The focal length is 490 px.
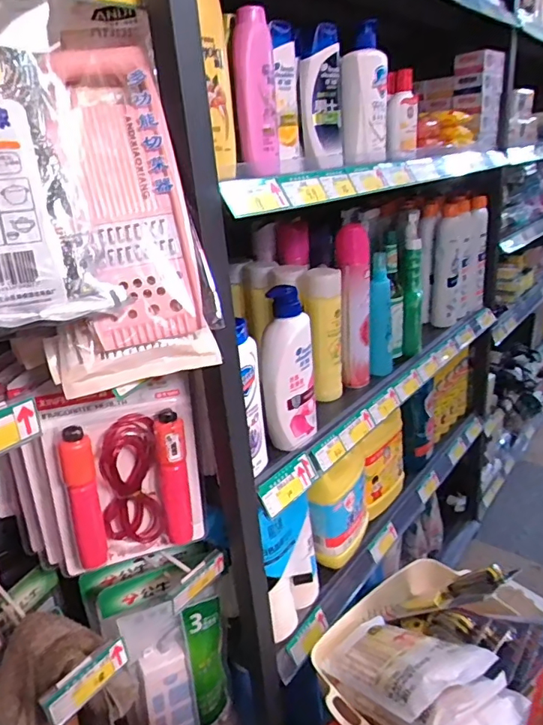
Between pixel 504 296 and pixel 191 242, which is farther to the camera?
pixel 504 296

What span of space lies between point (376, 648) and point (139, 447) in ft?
1.376

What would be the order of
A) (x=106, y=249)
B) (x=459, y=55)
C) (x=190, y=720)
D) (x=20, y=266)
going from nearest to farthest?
1. (x=20, y=266)
2. (x=106, y=249)
3. (x=190, y=720)
4. (x=459, y=55)

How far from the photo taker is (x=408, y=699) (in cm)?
53.1

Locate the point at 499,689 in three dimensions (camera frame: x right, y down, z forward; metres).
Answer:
(0.257, 0.369, 0.554)

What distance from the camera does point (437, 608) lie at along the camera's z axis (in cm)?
67.1

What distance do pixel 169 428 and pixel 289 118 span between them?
1.334 ft

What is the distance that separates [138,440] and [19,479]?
6.07 inches

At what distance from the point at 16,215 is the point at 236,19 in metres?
0.358

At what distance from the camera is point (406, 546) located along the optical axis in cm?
121.9

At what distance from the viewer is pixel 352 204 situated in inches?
38.91

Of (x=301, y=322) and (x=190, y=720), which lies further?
(x=190, y=720)

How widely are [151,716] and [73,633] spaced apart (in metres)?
0.276

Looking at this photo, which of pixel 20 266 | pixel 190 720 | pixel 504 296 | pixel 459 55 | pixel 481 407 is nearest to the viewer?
pixel 20 266

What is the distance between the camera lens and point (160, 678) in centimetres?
69.1

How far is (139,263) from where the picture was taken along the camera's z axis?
43.3cm

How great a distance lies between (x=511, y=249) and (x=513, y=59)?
452 millimetres

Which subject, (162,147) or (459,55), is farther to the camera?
(459,55)

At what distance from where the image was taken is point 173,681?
69.9 cm

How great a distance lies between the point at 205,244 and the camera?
0.449m

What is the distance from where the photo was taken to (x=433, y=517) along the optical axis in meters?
1.286

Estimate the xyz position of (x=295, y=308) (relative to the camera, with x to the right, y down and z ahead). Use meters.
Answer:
(0.030, -0.068, 0.620)

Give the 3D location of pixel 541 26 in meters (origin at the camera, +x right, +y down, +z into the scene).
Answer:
(0.673, -0.838, 1.223)
